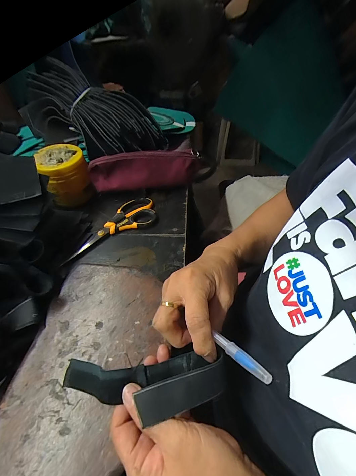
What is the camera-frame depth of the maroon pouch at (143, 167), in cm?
47.5
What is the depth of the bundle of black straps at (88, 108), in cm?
55.5
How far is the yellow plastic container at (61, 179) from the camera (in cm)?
46.5
